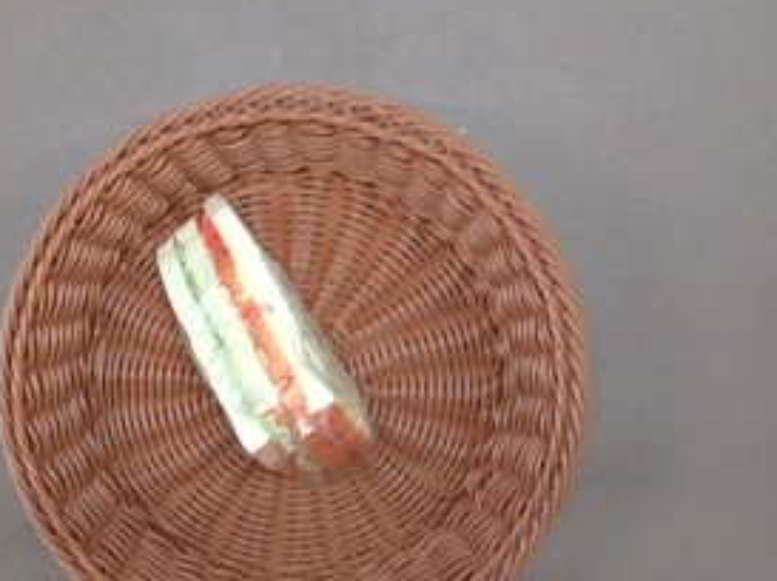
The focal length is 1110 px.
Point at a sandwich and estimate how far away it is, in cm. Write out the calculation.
Position in the image: (263, 346)
Endpoints: (204, 376), (305, 313)
Apparent span = √((305 − 204)² + (376 − 313)²) = 119 px
Real span ≈ 5.4 cm
Distance = focal length × real span ÷ apparent span = 1110 × 5.4 ÷ 119 = 50.4 cm
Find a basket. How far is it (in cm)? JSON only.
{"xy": [462, 311], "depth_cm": 58.0}
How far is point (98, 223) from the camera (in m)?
0.549
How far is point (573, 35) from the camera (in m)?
0.570
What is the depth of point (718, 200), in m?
0.582
